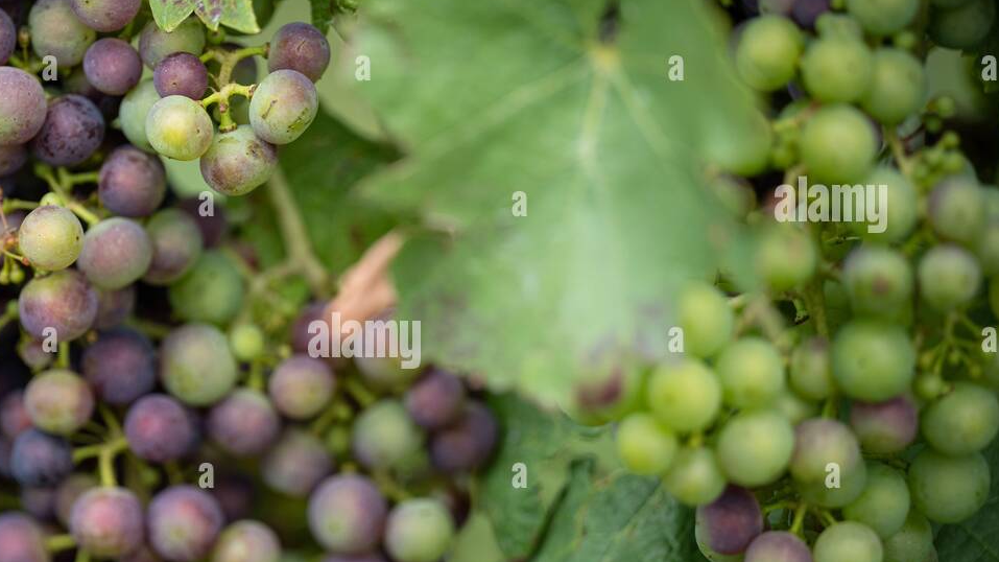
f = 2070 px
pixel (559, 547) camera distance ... 37.8 cm
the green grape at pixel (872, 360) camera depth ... 29.3 cm
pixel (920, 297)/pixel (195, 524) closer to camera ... pixel (920, 297)
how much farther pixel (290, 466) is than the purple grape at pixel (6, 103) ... 5.2 cm
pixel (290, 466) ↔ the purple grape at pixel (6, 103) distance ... 9.0 cm
